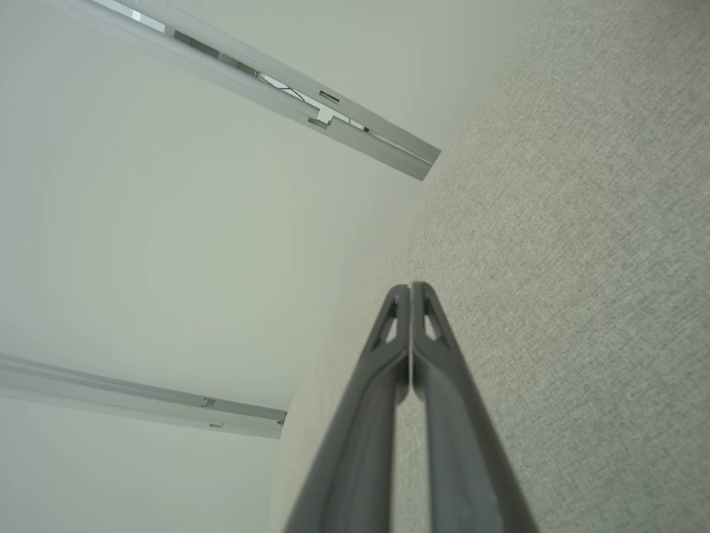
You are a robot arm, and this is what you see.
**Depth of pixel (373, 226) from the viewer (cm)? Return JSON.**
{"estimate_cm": 82.0}

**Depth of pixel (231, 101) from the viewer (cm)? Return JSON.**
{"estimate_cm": 66.4}

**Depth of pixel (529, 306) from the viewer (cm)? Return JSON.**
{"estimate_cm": 19.7}

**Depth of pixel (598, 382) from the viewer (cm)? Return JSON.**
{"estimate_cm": 14.8}

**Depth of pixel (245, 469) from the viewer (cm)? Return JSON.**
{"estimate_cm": 118.5}

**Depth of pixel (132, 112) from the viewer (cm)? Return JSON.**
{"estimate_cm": 68.2}

